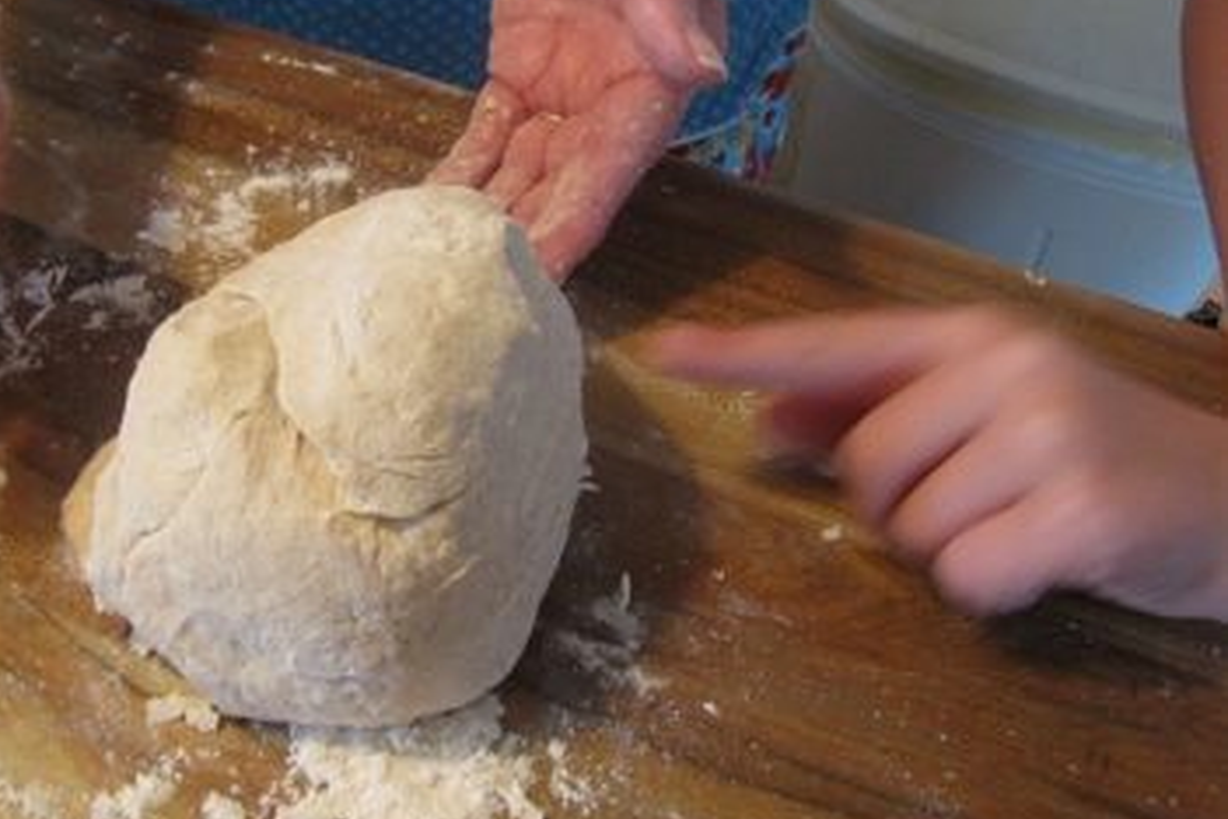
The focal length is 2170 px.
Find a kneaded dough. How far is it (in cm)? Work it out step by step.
Location: (351, 467)
Edge pixels: (204, 691), (505, 222)
Span in the image = sqrt((505 - 204)^2 + (691 - 222)^2) = 557 px
Real span: about 16.5 cm
Distance = focal length * real span / span in the image = 2170 * 16.5 / 557 = 64.3 cm
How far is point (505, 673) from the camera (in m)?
0.671
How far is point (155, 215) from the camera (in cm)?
80.3
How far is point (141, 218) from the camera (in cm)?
80.2
